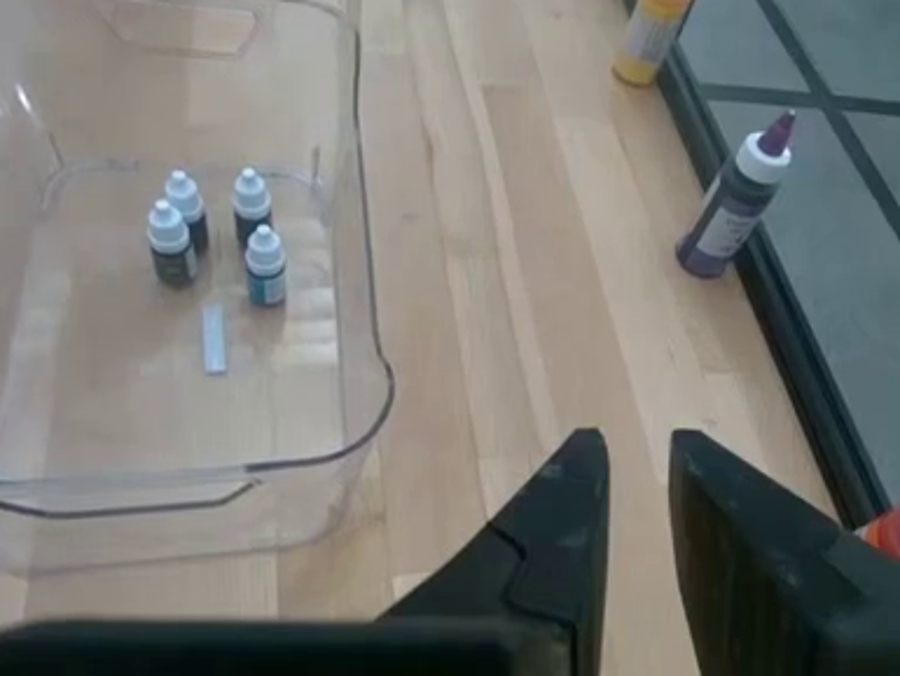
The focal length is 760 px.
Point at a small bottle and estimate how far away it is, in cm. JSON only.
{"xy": [174, 258], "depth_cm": 37.4}
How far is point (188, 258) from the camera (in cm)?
38.2
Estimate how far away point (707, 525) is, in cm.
8.4
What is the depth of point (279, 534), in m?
0.335
